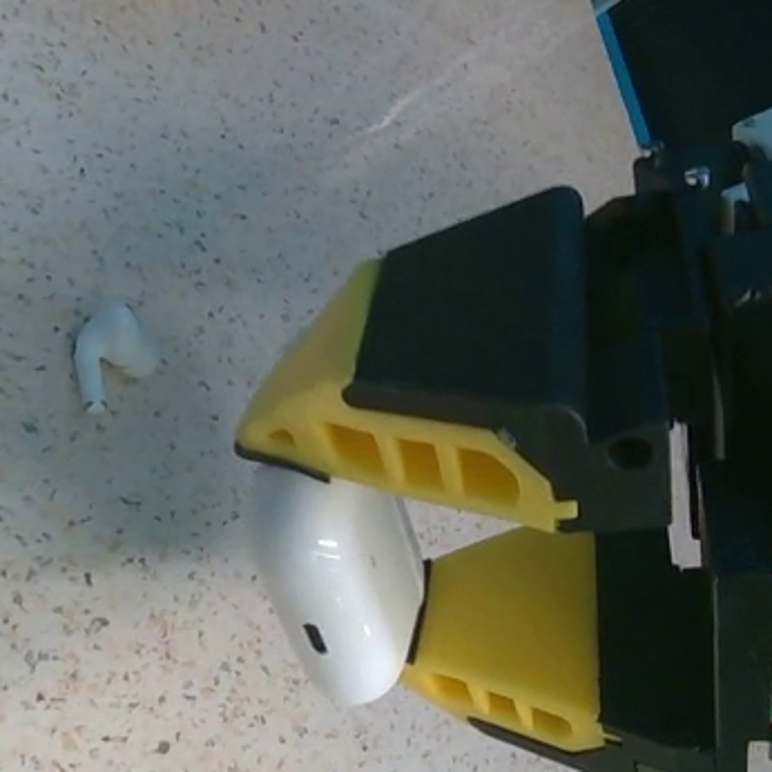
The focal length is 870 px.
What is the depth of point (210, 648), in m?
0.247
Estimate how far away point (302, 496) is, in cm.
15.4
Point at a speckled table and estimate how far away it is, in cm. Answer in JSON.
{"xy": [302, 103], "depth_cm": 36.0}
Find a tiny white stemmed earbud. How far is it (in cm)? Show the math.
Pixel: (112, 353)
Edge pixels: (76, 379), (142, 326)
Size in the image = √((142 − 76)² + (379 − 326)²) = 85 px
Real size ≈ 2.4 cm
Depth = focal length × real size / size in the image = 870 × 2.4 / 85 = 24.6 cm
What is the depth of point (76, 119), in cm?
26.8
